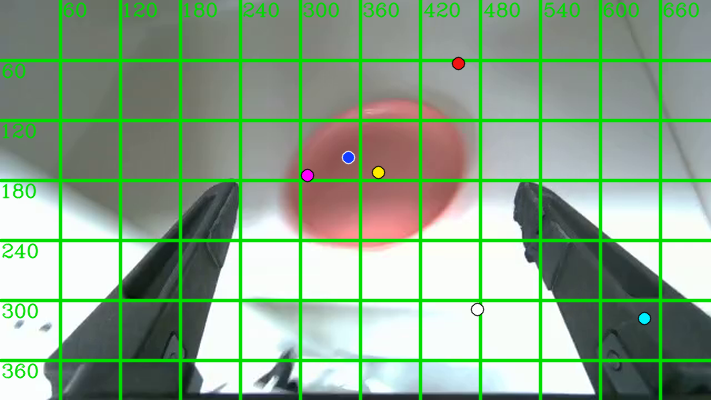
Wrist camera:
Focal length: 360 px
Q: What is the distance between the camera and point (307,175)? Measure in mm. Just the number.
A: 346
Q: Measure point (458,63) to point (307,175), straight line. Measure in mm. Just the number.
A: 187
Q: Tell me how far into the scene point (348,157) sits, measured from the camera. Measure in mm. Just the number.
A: 347
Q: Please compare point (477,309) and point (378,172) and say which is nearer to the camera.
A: point (477,309)
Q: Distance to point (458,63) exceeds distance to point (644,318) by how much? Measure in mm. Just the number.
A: 291
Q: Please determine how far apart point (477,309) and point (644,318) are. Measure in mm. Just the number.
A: 198
